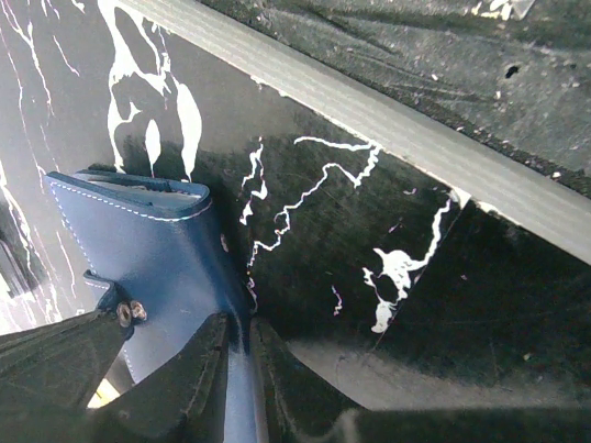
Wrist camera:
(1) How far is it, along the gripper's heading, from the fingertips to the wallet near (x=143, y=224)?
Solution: About 1.3 centimeters
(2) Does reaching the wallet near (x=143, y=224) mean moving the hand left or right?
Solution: Left
